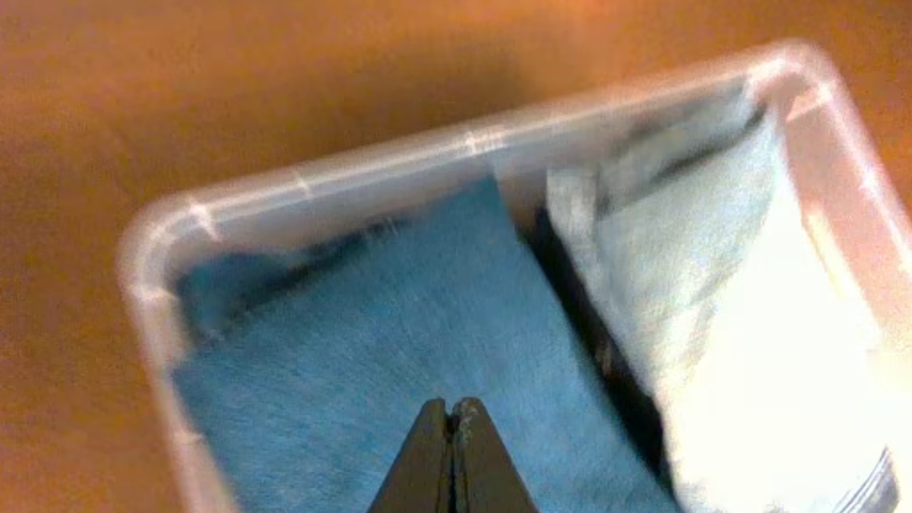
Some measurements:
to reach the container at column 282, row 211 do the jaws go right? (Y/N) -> N.
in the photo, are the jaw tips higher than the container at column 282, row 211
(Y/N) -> N.
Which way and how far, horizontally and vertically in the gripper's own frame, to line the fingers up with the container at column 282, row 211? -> Left 7.6 cm and down 3.3 cm.
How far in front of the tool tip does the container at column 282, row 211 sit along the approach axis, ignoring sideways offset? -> 15.6 cm.
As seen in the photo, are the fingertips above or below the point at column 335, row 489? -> Above.
